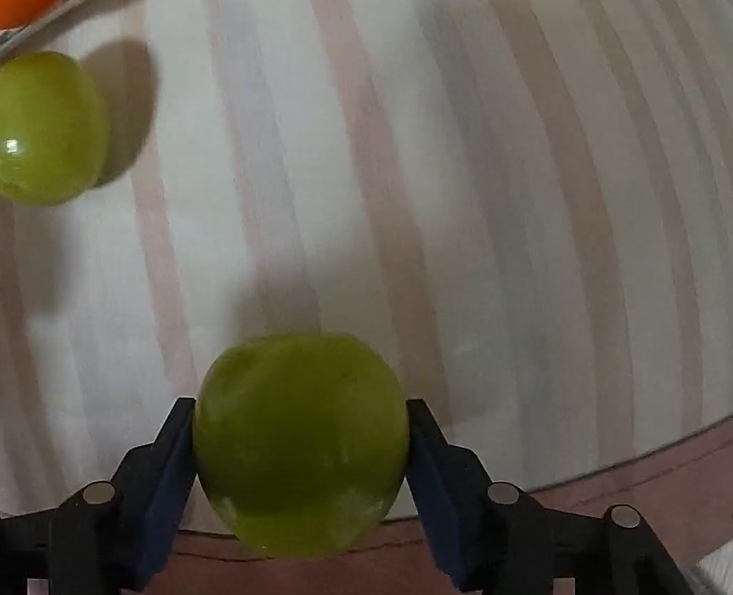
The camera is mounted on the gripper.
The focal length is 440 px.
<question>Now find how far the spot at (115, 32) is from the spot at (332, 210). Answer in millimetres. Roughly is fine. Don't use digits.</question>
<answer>one hundred twenty-six millimetres</answer>
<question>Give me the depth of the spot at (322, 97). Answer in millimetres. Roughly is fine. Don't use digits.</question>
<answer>one hundred thirty-three millimetres</answer>
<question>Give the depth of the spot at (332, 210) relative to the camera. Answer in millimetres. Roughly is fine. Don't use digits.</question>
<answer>one hundred thirty-three millimetres</answer>
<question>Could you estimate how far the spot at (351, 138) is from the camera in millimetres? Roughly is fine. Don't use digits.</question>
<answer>one hundred thirty-two millimetres</answer>
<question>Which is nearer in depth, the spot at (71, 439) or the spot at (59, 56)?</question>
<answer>the spot at (59, 56)</answer>
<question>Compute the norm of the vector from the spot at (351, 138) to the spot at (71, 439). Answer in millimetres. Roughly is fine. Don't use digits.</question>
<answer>one hundred fifty-eight millimetres</answer>
